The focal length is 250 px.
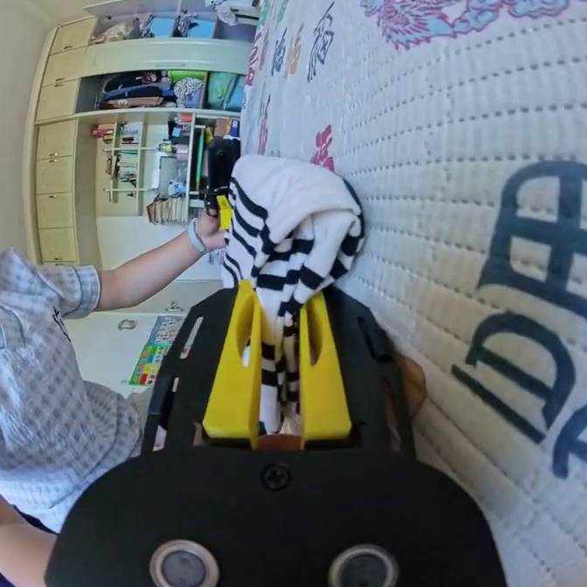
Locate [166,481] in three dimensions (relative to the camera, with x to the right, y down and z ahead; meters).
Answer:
(-0.028, 0.042, 0.041)

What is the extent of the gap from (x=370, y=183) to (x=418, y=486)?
0.330 feet

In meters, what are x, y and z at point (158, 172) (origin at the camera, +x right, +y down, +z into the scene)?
(-1.370, -1.231, 2.103)

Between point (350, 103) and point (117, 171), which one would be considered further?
point (117, 171)

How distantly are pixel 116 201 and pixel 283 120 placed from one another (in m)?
2.766

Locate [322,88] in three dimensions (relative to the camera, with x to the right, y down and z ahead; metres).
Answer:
(0.020, -0.129, 0.123)

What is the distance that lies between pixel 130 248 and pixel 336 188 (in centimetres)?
293.5

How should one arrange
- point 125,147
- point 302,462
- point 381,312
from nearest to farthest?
point 302,462
point 381,312
point 125,147

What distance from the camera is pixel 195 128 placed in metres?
1.766

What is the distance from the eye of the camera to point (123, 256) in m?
2.367

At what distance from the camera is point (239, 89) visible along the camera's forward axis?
1.680 metres

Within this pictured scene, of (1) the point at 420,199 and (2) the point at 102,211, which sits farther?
(2) the point at 102,211

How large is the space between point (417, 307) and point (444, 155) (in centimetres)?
4.6

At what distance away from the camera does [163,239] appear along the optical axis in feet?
7.783

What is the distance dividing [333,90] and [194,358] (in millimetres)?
152

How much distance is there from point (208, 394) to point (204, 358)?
14 mm

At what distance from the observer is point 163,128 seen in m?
1.917

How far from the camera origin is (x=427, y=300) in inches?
2.64

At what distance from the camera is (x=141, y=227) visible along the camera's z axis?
2.280m

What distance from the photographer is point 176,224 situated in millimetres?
2240

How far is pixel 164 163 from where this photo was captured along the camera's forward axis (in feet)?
6.665

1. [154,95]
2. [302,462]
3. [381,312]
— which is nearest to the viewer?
[302,462]

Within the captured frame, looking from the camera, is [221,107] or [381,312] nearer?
[381,312]
